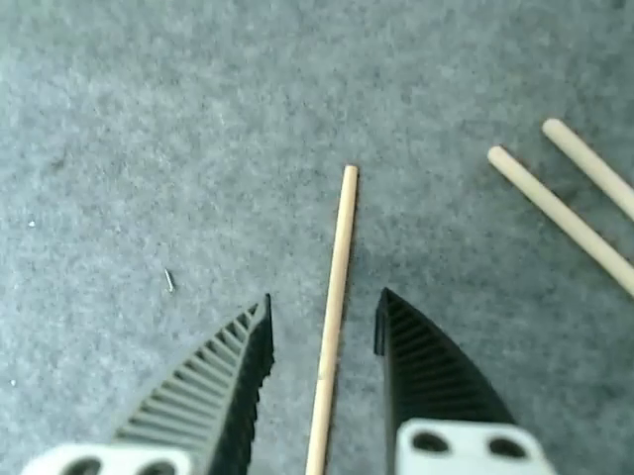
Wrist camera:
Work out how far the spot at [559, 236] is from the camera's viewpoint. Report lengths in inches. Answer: around 5.5 inches
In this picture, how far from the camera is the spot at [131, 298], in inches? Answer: around 6.9 inches
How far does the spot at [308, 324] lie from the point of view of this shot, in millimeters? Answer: around 154 millimeters
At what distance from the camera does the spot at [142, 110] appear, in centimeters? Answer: around 18.2 centimeters
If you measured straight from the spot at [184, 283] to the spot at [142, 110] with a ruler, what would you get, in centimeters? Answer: around 7.3 centimeters
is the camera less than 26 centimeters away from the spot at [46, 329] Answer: yep
